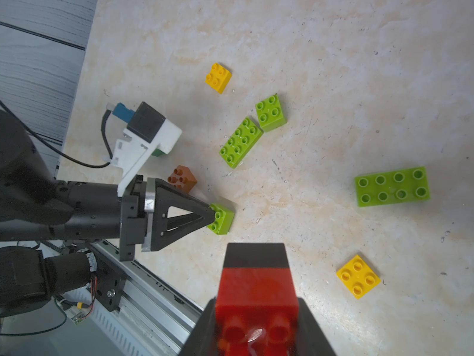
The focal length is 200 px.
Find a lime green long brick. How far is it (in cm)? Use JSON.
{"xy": [219, 226], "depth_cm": 27.2}
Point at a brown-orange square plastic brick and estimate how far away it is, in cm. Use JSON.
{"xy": [182, 178], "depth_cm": 30.0}
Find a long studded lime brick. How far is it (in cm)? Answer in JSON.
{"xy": [401, 186], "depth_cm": 20.0}
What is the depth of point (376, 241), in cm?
21.5
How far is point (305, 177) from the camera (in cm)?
24.8
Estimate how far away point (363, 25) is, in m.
0.232
